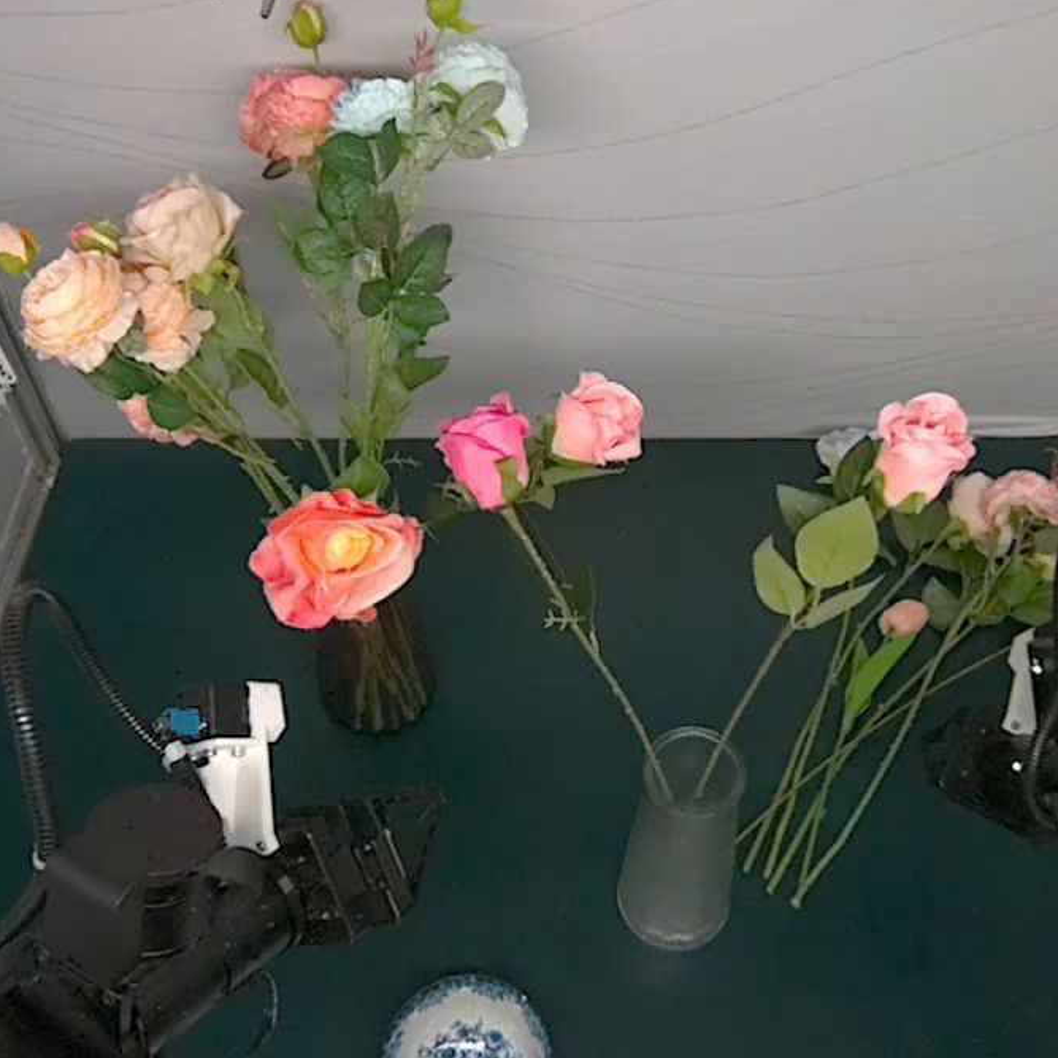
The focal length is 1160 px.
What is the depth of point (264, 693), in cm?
62.4
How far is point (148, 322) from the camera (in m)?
0.732
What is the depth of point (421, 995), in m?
0.817
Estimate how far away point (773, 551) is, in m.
0.695
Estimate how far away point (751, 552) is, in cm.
70.3
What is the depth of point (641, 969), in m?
0.898
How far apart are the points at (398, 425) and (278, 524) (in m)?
0.280
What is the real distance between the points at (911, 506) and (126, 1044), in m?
0.472
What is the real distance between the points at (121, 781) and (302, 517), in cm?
16.0
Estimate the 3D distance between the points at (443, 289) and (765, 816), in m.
0.494
